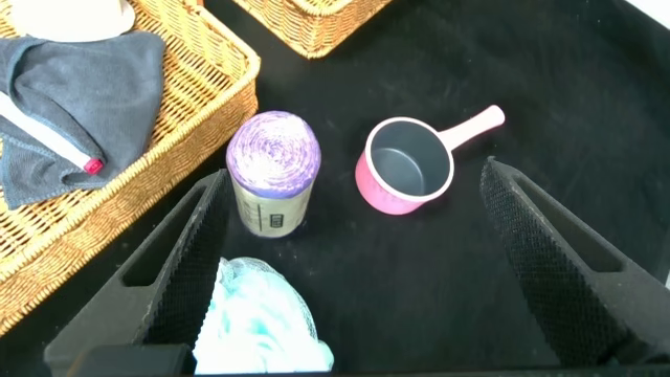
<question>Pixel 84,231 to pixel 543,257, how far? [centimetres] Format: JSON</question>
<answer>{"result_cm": 28.6}</answer>
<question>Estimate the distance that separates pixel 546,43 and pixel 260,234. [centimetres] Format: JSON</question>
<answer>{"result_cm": 51.4}</answer>
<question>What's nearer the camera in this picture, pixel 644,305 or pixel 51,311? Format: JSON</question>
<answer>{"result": "pixel 644,305"}</answer>
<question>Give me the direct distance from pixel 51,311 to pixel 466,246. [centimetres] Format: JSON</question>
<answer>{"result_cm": 37.2}</answer>
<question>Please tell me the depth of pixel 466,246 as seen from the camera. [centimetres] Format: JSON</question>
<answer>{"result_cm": 35.0}</answer>
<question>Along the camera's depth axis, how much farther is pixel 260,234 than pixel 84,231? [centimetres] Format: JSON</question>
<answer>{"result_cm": 5.6}</answer>
